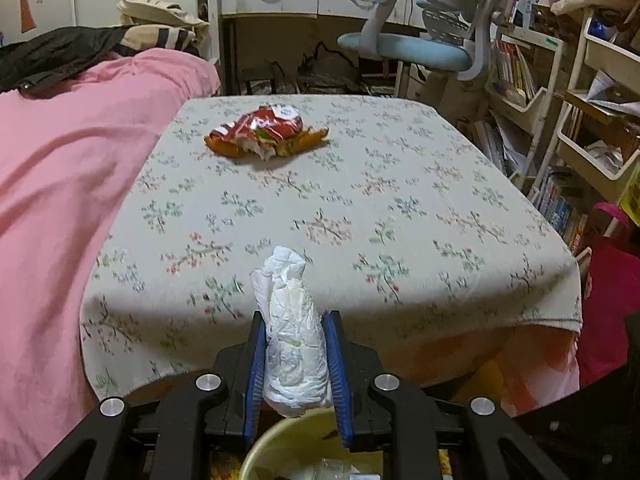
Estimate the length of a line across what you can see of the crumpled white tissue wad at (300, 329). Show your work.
Real size ≈ 2.0 cm
Edges: (265, 334), (321, 327)
Size in pixels = √((321 − 265)² + (334 − 327)²) = 56 px
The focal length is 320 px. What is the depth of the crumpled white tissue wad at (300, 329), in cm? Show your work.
Depth = focal length × real size / size in pixels = 320 × 2.0 / 56 = 11.4 cm
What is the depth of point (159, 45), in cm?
71.9
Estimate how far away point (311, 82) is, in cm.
154.8
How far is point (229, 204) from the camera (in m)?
0.304
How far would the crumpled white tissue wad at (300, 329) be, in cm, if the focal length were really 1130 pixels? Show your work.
Depth = focal length × real size / size in pixels = 1130 × 2.0 / 56 = 40.4 cm
